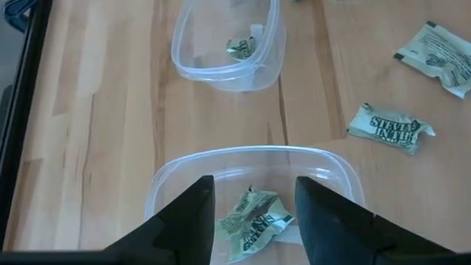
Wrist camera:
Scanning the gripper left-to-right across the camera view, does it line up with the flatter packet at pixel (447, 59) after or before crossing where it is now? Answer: after
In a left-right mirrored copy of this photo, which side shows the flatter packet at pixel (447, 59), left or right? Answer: left
